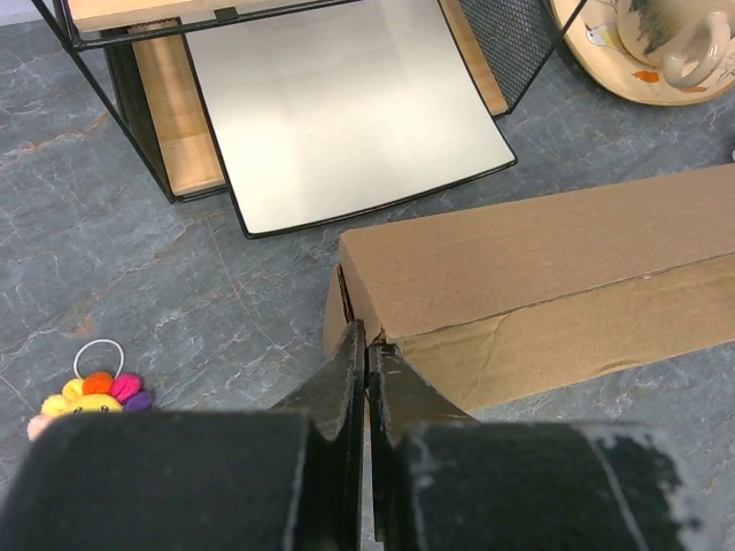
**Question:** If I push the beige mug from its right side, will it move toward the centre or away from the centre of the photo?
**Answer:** toward the centre

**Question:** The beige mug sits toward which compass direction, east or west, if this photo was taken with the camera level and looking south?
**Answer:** west

